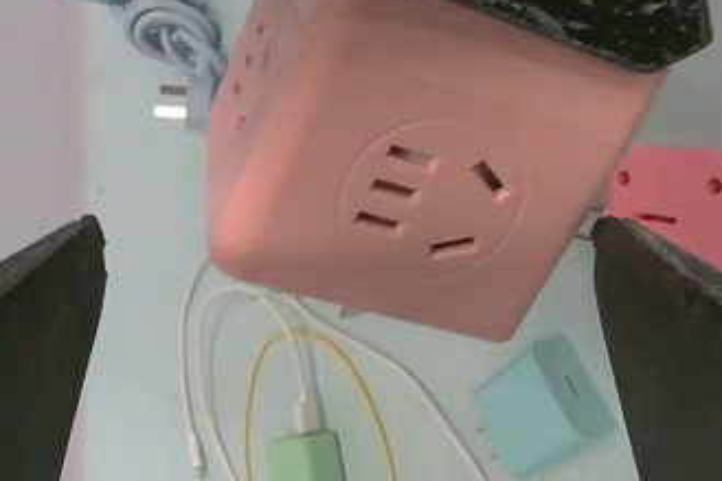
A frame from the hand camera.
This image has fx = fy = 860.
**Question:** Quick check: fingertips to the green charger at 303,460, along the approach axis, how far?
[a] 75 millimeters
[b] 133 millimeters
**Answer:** [a]

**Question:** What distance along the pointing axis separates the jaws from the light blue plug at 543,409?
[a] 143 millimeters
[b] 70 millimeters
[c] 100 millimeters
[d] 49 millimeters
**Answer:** [d]

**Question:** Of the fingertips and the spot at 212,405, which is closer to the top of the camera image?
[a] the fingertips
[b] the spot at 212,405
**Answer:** [a]

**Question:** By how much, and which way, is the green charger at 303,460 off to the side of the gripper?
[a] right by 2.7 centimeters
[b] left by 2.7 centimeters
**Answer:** [b]

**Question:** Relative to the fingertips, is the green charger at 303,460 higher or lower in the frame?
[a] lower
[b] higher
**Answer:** [a]

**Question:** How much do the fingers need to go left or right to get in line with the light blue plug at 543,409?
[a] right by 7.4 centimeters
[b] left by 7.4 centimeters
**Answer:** [a]

